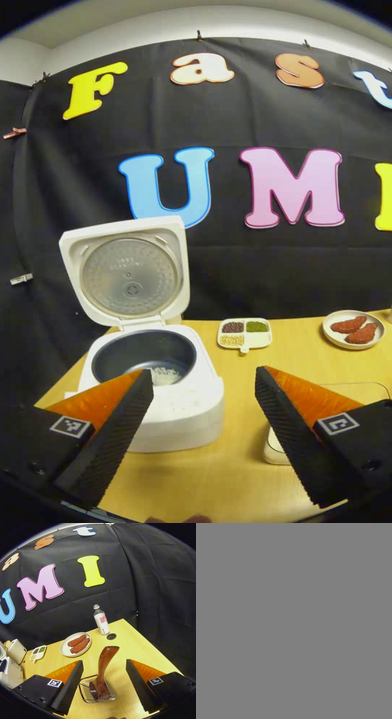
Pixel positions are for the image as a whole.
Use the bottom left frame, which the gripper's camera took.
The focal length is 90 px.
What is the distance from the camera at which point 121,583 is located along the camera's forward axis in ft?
2.223

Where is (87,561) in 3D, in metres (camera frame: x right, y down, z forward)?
(-0.093, -0.525, 0.531)

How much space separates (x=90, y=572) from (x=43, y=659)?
769 mm

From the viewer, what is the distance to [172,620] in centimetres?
49.3

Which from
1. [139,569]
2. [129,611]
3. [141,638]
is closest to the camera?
[141,638]

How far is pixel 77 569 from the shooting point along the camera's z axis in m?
0.540

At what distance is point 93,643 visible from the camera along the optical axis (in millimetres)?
478

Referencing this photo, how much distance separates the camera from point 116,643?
0.419 m

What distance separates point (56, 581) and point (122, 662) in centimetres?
69.4

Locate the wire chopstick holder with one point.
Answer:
[85, 692]

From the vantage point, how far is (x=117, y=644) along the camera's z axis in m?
0.409

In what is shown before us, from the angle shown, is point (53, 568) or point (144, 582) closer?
point (53, 568)

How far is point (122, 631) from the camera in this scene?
0.494 meters

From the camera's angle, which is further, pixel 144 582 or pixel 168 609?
pixel 144 582

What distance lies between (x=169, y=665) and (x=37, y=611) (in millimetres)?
867

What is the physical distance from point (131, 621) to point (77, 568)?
77.0 centimetres

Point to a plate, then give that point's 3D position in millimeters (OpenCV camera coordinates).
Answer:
[64, 651], at (-199, 200, 466)

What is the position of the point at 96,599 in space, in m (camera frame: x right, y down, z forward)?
(-0.017, -0.193, 0.672)

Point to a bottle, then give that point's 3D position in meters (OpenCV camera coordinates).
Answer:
(101, 619), at (0.019, -0.009, 0.466)

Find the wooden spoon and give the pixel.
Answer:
[102, 670]

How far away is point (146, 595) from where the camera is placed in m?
0.639
